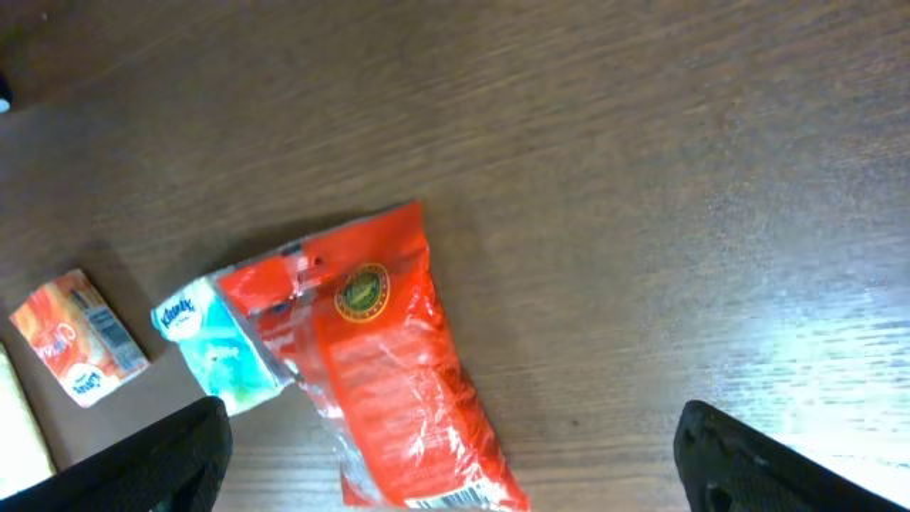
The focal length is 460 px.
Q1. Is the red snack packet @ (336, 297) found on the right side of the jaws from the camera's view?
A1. No.

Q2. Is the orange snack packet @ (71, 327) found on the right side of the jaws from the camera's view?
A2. No.

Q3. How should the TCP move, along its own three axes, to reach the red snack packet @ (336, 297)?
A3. 0.054 m left, then 0.037 m down, then 0.116 m forward.

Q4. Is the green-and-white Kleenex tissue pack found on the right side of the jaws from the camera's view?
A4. No.

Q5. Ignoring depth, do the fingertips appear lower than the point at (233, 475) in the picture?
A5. No.

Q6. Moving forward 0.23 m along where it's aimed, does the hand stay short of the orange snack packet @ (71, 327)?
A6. No.

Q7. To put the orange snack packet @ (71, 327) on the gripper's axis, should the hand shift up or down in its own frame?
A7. Down.

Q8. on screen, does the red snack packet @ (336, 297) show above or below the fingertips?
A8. Above.

